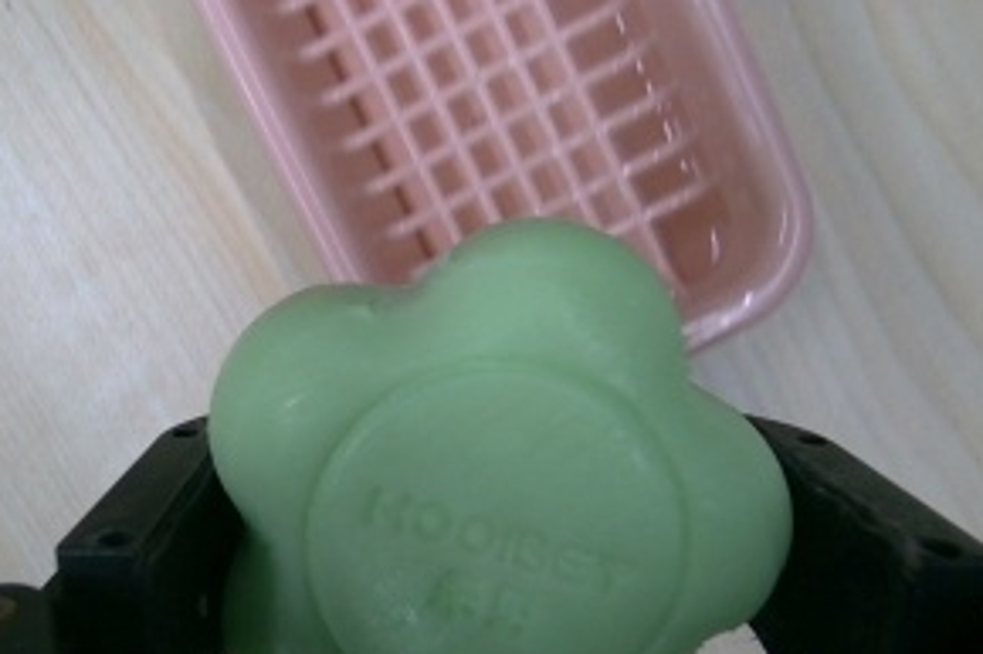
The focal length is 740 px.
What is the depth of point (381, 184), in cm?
15.2
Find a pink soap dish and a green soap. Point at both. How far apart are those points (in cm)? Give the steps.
Pink soap dish: pixel (459, 113), depth ≈ 15.0 cm
Green soap: pixel (510, 499), depth ≈ 6.8 cm
Offset across the image ≈ 6.8 cm
Depth offset = 15.0 - 6.8 = 8.2 cm
Total distance = √(offset across the image² + depth offset²) = √(6.8² + 8.2²) = 10.7 cm
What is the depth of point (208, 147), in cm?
16.6
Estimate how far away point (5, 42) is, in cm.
16.5
